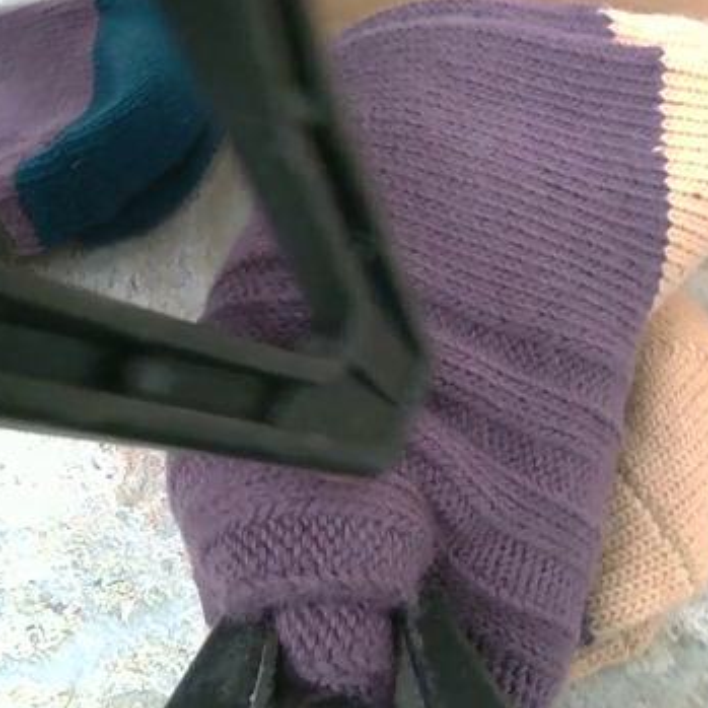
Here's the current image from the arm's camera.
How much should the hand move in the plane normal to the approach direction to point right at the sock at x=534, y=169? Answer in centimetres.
The alignment correction needed for the sock at x=534, y=169 in the gripper frame is 2.4 centimetres to the right and 4.7 centimetres up.
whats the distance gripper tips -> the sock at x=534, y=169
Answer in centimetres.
Distance from the claw tips to the sock at x=534, y=169 is estimated at 5.8 centimetres.
